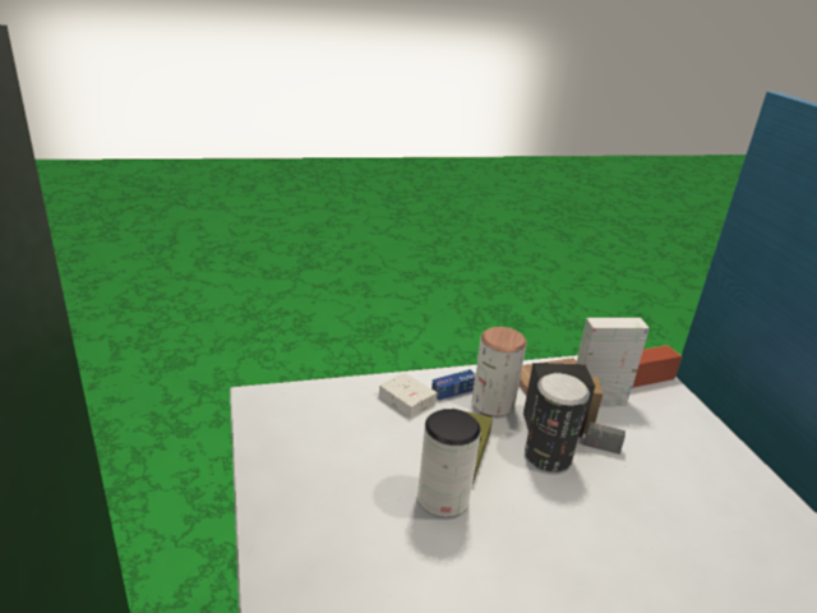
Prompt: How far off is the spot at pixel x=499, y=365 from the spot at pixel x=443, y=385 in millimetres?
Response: 107

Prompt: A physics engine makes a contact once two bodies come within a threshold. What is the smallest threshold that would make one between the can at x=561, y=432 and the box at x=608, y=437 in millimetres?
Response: 32

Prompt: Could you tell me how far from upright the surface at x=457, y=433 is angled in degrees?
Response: 89

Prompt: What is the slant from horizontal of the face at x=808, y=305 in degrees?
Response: 90

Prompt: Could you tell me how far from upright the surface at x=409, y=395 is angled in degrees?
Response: 89

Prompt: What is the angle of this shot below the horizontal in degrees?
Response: 29

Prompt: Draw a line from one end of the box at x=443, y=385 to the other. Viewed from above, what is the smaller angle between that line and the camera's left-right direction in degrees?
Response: 29

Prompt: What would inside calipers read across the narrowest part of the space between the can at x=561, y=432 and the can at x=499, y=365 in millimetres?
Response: 64

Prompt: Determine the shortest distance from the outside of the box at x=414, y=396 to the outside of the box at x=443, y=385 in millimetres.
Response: 10

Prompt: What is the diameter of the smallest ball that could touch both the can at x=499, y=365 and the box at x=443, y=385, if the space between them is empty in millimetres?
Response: 9

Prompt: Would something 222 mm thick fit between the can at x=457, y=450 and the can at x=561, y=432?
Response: No

